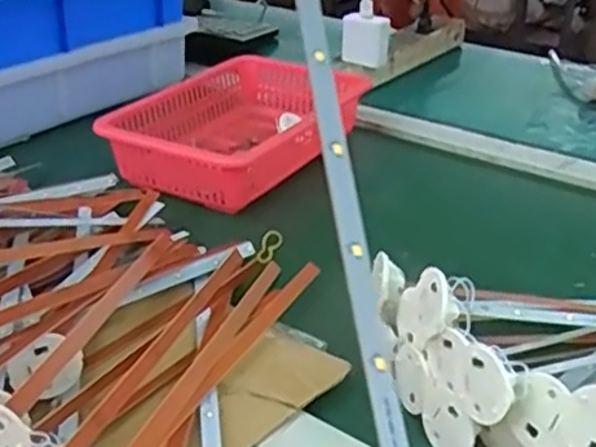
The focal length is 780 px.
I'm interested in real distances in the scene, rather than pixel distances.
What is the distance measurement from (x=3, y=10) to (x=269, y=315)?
0.43 meters

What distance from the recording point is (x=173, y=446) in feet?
1.31

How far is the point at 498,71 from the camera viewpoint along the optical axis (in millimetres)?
1028

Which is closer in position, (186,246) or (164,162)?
(186,246)

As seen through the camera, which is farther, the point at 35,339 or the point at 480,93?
the point at 480,93

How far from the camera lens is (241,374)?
18.13 inches

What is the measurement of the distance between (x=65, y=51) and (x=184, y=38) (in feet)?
0.54

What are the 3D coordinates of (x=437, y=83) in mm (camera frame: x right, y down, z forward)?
(176, -177, 989)

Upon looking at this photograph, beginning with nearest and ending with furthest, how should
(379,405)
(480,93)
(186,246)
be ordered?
(379,405), (186,246), (480,93)

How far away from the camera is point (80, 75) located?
2.730 feet

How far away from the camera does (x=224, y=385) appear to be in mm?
447

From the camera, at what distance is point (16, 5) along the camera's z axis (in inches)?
29.11

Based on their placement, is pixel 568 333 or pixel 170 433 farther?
pixel 568 333

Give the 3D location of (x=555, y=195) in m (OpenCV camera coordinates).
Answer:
(0.235, -0.025, 0.721)

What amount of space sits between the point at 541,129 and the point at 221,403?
1.741ft

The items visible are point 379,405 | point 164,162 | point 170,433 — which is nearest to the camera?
point 379,405

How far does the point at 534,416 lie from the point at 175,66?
693 mm

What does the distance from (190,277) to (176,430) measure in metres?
0.16

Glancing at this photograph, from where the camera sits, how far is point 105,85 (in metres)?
0.88

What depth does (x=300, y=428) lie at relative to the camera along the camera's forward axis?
1.407 feet

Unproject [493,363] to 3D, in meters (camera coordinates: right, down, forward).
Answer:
(0.095, 0.069, 0.384)

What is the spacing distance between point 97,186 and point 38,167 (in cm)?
10.3

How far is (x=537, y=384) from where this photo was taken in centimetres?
38.1
